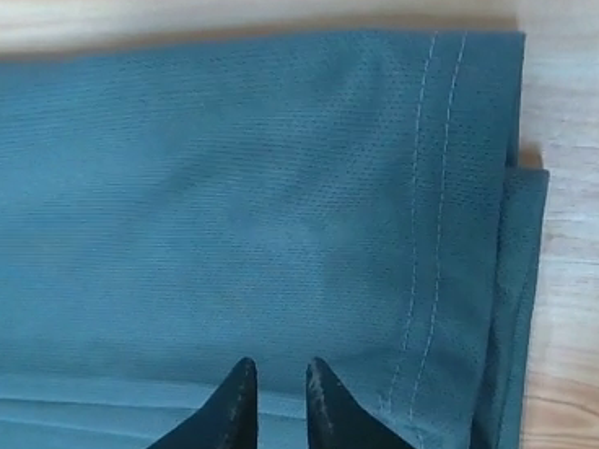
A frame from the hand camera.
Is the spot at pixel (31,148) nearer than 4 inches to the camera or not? No
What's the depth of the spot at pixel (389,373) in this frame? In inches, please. I'd estimate 6.8 inches.
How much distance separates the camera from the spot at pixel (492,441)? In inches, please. Maybe 6.6 inches.
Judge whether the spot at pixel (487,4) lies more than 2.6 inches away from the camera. Yes
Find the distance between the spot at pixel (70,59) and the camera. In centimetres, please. 17.2 centimetres, roughly.
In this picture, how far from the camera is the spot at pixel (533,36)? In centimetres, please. Estimated at 14.5 centimetres.
